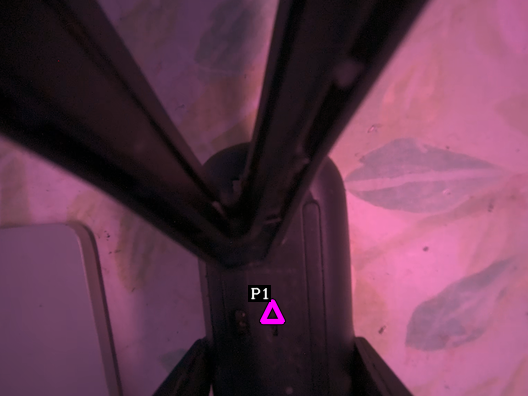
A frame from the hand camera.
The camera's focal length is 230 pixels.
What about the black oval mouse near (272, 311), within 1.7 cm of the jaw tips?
nope

